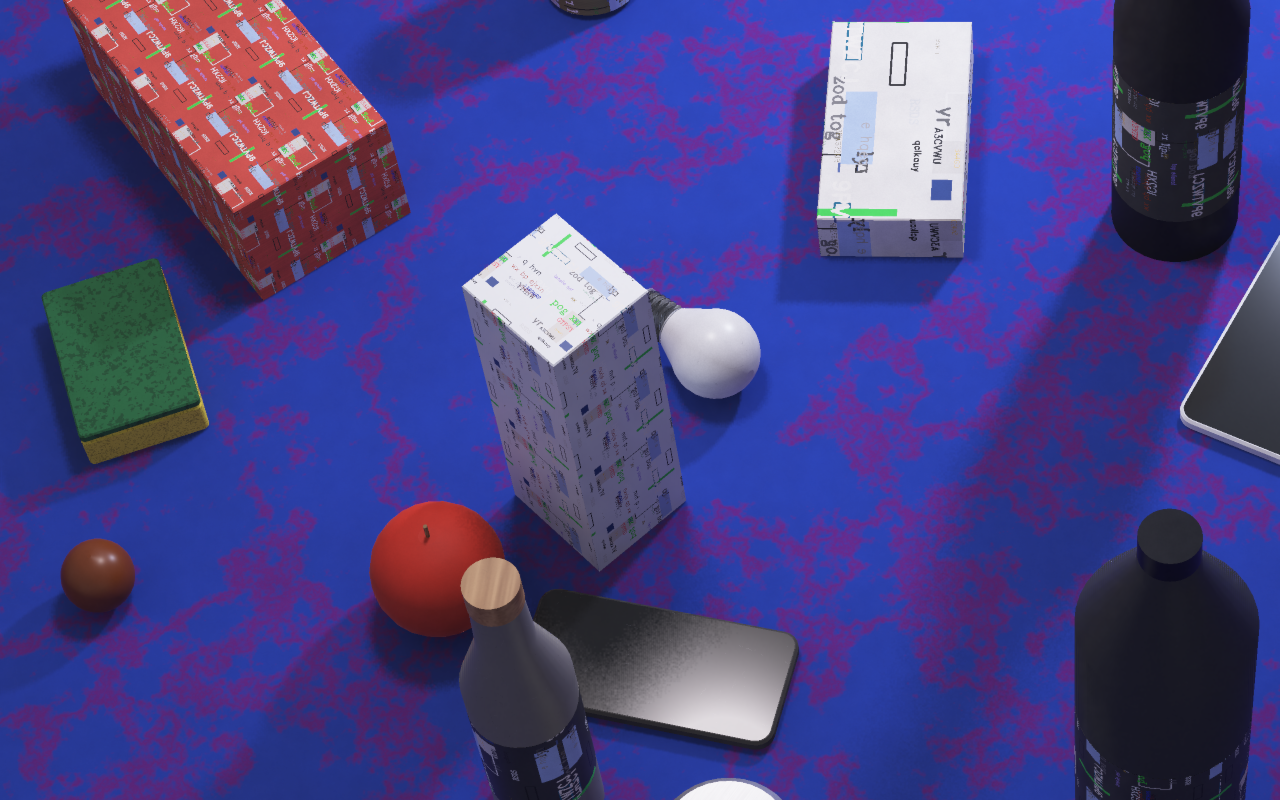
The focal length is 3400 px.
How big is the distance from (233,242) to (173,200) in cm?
9.2

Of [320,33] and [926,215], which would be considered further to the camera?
[320,33]

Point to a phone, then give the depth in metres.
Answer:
(673,667), 1.905 metres

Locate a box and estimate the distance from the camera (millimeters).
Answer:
(896, 140), 2059 millimeters

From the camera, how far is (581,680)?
6.254 ft

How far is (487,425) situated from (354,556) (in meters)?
0.115

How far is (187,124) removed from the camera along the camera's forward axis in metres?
2.058

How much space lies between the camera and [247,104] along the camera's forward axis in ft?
6.765

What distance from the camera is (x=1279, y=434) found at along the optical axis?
6.390 ft

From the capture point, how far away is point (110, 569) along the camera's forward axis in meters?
1.946

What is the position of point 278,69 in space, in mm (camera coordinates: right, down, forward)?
(-221, -202, 2075)

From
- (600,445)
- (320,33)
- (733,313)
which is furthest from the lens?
(320,33)

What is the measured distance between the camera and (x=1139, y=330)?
2.008 metres

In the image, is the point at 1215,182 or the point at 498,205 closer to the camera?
the point at 1215,182

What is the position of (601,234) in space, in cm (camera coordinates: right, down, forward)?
(-2.4, -10.2, 209.1)

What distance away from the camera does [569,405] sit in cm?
181.8

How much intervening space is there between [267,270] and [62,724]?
1.030 ft

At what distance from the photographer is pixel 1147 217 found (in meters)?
2.006

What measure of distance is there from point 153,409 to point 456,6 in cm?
36.7
